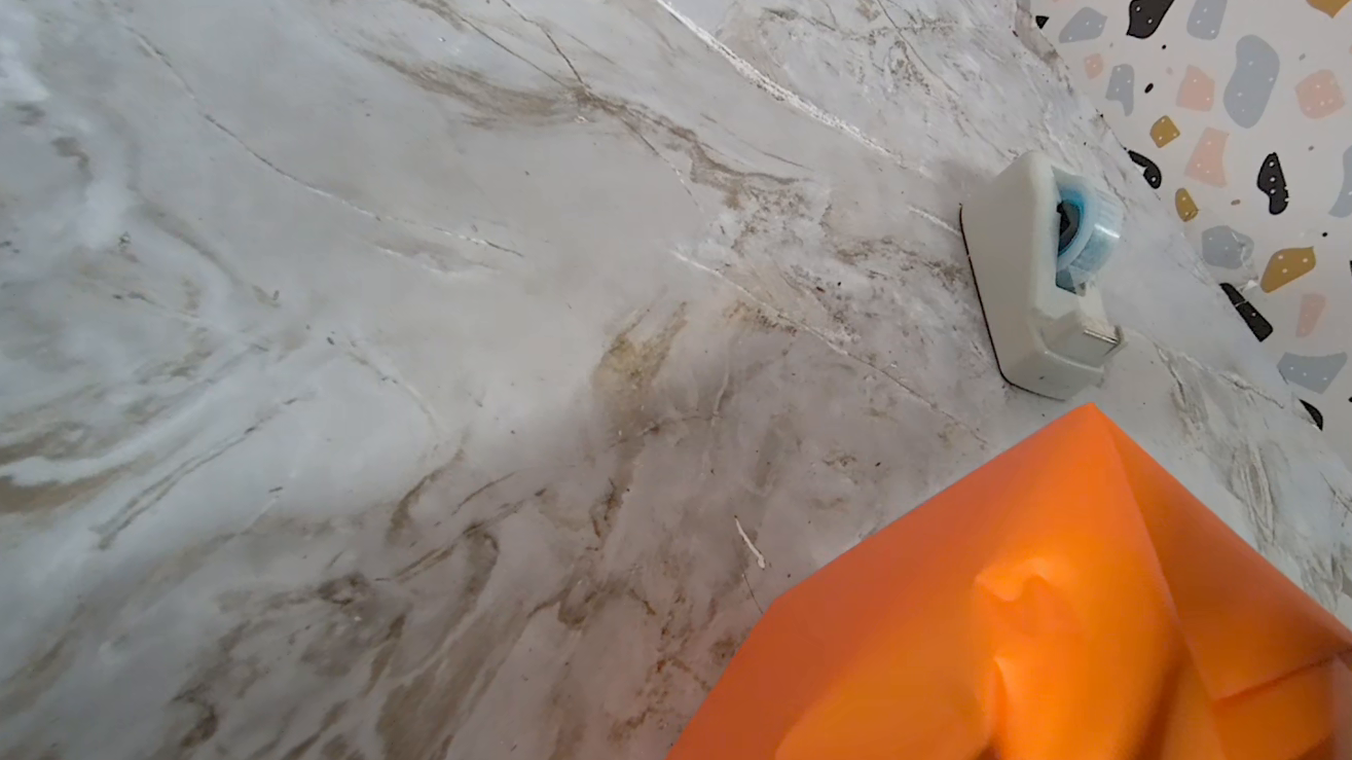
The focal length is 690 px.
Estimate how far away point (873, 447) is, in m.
0.29
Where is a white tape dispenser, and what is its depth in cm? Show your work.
Position in the image: (1038, 279)
Opposite edges: (1041, 153), (1044, 396)
Size in the image = sqrt((1044 - 1041)**2 + (396 - 153)**2) = 243 px
Physical size ~ 11.9 cm
Distance = focal length * physical size / size in the image = 690 * 11.9 / 243 = 33.8 cm
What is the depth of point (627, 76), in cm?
31.6
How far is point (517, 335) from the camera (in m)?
0.23
